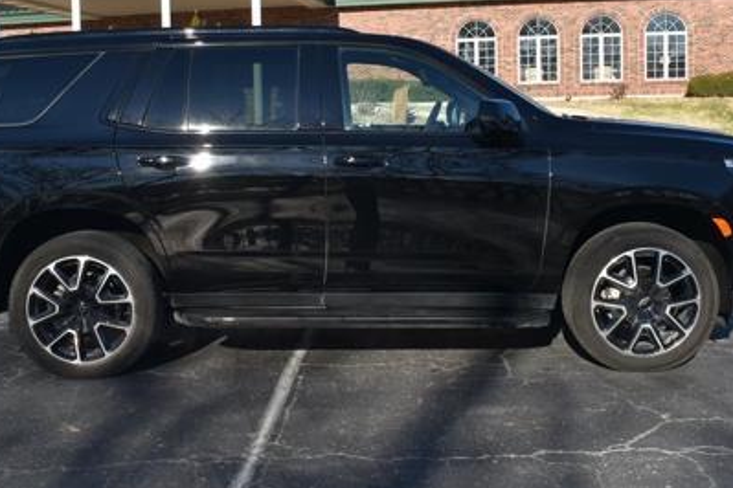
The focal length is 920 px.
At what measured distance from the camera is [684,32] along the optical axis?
29.7 m

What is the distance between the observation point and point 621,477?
3.81m

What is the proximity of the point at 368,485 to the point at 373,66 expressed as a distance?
238cm

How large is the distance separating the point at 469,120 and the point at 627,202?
958 mm

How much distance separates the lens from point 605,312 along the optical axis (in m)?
5.14

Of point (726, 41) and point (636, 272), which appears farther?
point (726, 41)

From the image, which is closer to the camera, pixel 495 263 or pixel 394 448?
pixel 394 448

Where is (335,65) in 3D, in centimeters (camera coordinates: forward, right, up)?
(509, -17, 100)

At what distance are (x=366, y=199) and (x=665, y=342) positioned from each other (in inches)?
72.8

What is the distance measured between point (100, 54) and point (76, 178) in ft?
2.52

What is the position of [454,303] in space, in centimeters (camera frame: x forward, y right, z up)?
(501, 48, -32)

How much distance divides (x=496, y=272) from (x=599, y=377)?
82 cm

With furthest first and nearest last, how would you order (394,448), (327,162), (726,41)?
(726,41)
(327,162)
(394,448)

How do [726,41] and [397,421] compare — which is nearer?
[397,421]

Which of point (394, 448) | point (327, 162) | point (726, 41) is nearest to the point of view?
point (394, 448)

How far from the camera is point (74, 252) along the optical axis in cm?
511

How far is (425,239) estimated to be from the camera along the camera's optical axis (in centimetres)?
494

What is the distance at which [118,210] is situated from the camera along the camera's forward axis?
504cm

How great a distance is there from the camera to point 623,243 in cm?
502

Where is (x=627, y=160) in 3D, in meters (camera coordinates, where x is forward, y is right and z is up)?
(4.93, 1.40, 0.45)

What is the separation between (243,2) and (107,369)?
83.1 ft

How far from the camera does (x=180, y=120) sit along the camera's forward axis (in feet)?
16.6

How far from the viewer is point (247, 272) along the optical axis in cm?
503
